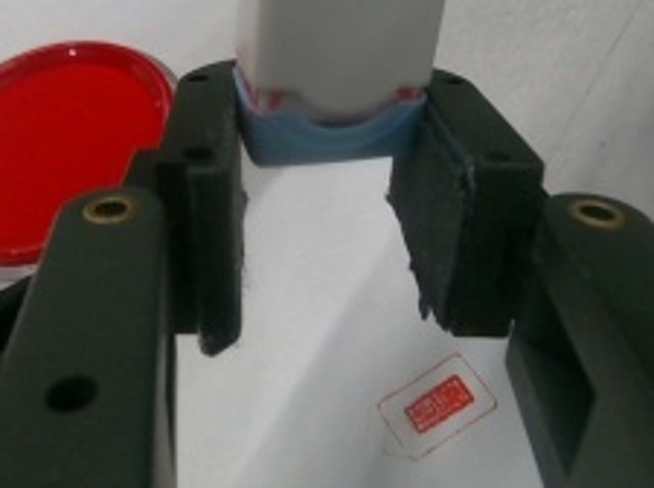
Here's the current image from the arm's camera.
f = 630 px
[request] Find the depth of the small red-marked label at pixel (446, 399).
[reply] About 13.3cm.
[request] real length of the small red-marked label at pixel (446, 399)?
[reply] Around 2.4cm, longest side.
